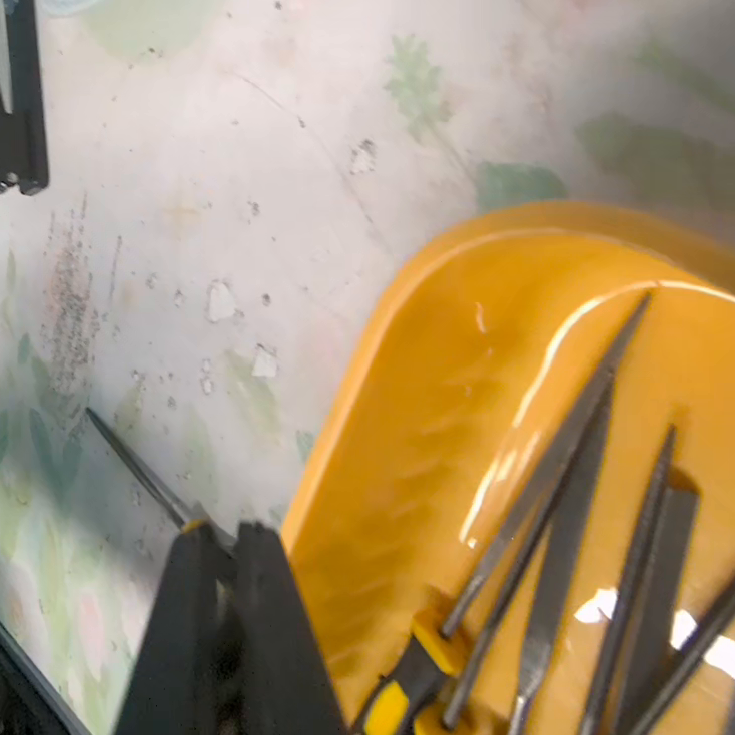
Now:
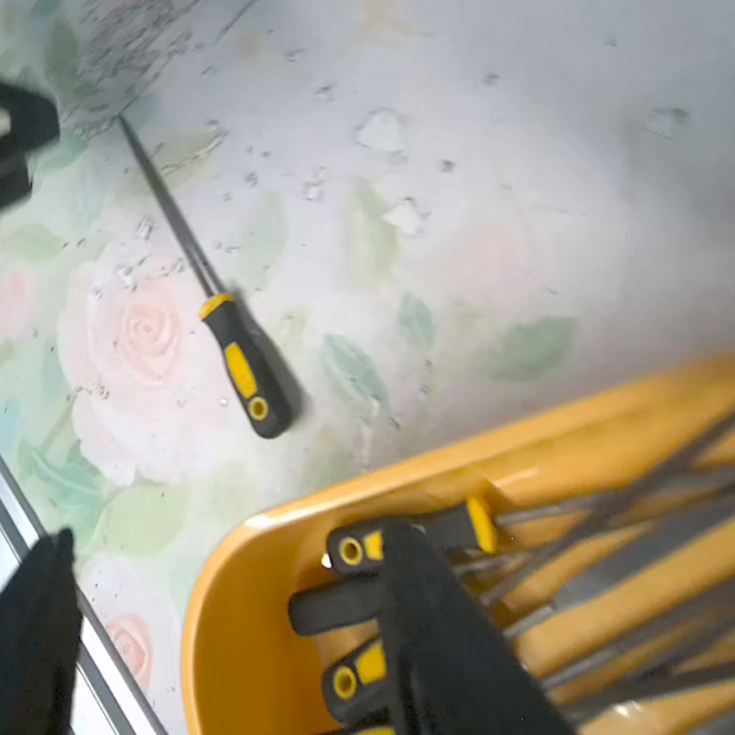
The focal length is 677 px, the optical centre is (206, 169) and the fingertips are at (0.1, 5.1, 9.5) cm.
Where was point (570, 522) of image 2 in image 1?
[487, 592]
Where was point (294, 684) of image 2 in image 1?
out of view
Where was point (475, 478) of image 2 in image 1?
[411, 588]
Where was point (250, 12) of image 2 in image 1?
[118, 268]
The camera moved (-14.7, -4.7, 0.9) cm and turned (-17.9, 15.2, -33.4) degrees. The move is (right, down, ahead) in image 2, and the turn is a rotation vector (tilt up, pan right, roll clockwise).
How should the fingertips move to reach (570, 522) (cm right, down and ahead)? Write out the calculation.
Same point in image 1: (487, 592)
Lens distortion: small
Without the rotation = (487, 592) rotated by (17.9, -15.2, 33.4) degrees = (103, 362)
Parallax in x = 103 - 570 = -467 px
Pixels from centre = 103 - 206 = -103 px
Depth = (focal length * move right - pixels from centre * move ahead) / parallax = (677 * (-14.7) - (-103) * 0.9) / (-467) = (-9951.9 - (-92.7)) / (-467) = -9859.2 / (-467) = 21.1 cm
Right of the camera ~ 11.4 cm
Down from the camera ~ 10.3 cm
From the fingertips = (right, down, depth) - fingertips = (11.4, 10.3, 21.1) - (0.1, 5.1, 9.5) = (11.3, 5.2, 11.6) cm
Between the fingers? no
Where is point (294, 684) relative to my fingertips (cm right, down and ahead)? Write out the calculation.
Same point in image 1: out of view, so can't triangulate
Depth by eye ~ 24.5 cm
Right of the camera ~ 3.2 cm
Down from the camera ~ 17.4 cm
From the fingertips = (right, down, depth) - fingertips = (3.2, 17.4, 24.5) - (0.1, 5.1, 9.5) = (3.1, 12.3, 15.0) cm
Between the fingers? no
